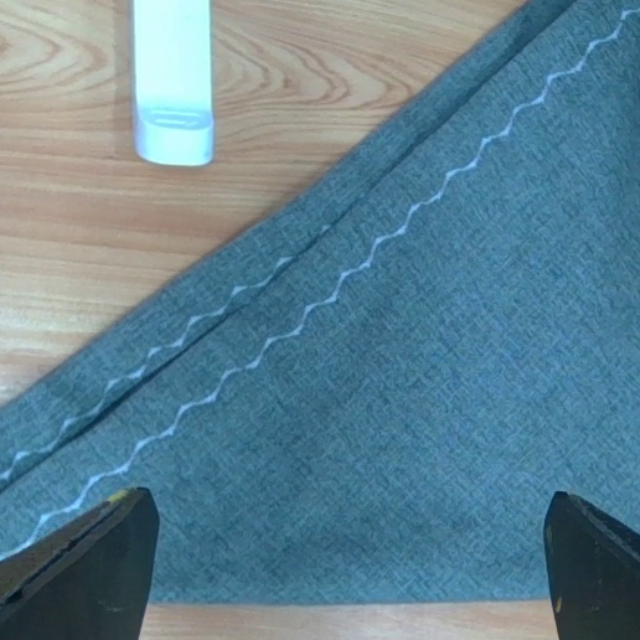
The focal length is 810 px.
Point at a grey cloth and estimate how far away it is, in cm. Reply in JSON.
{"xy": [587, 298], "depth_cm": 38.7}
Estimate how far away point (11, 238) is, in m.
0.314
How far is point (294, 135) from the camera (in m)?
0.346
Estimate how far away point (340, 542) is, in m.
0.353
